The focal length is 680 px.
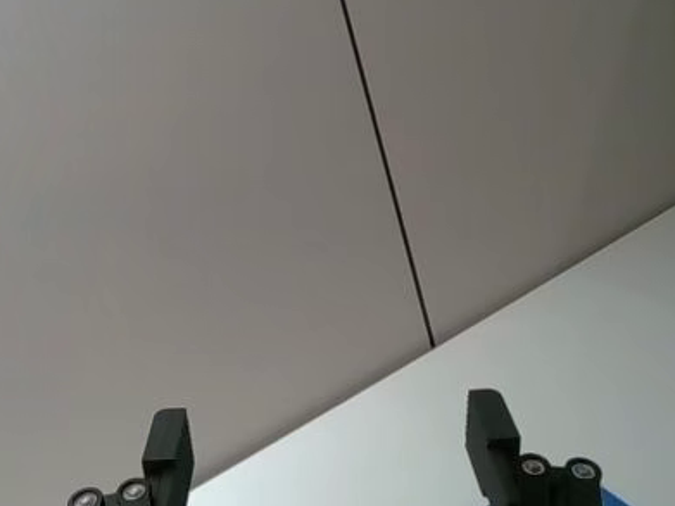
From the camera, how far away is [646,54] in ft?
2.250

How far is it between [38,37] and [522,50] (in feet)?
1.345

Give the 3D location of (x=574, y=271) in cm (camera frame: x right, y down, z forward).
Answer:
(23.0, 1.7, 68.3)

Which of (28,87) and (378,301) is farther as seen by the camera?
(378,301)

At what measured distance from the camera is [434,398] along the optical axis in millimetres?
564

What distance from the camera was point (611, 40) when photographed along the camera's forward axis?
2.164 feet

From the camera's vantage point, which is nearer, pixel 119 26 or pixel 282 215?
pixel 119 26

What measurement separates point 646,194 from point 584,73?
0.534ft

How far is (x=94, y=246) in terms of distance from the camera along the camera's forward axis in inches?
18.46

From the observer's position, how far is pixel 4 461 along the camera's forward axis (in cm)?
47.5

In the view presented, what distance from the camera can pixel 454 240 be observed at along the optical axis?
624 mm

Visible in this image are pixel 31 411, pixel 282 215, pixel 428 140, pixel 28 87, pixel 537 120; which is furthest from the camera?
pixel 537 120

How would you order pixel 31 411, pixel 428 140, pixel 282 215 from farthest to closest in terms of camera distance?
pixel 428 140 → pixel 282 215 → pixel 31 411

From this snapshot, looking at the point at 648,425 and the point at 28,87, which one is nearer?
the point at 28,87

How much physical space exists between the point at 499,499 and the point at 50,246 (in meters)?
0.376

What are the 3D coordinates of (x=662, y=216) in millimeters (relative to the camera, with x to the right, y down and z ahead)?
(342, -40, 737)

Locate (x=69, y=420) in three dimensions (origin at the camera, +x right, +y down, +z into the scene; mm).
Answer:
(-194, 121, 491)

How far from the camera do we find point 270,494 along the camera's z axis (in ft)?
1.671

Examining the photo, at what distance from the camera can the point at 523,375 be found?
1.839 feet

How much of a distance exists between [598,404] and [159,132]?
1.212ft

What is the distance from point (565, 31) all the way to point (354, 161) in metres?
0.249

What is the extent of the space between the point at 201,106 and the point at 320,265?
0.538 ft

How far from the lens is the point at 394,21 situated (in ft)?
1.774
